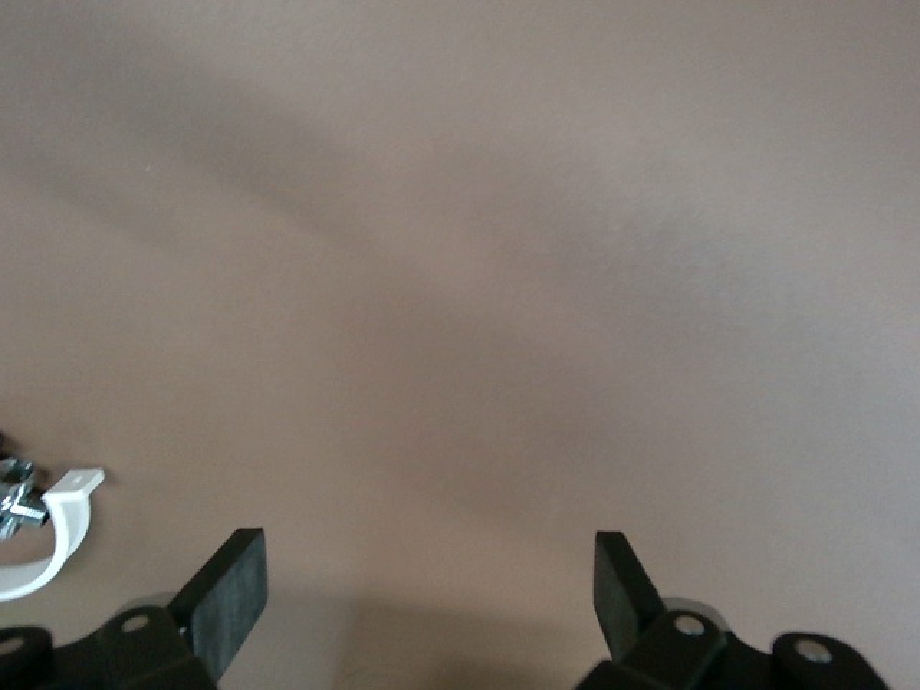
Along the gripper's pointing direction, the white curved clamp at pixel x=72, y=521 lies ahead of the fingertips by 199 mm.
To line the gripper up with the white curved clamp at pixel x=72, y=521, it needs to move 252 mm to the left.
